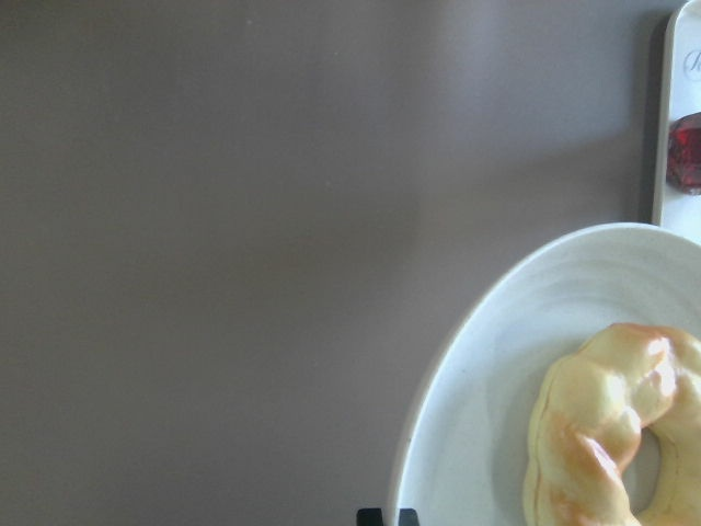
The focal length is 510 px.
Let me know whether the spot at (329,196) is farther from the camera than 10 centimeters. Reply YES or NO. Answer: YES
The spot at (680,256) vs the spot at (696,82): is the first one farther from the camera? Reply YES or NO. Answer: NO
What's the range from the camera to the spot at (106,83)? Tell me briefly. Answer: The depth is 26.5 centimeters.
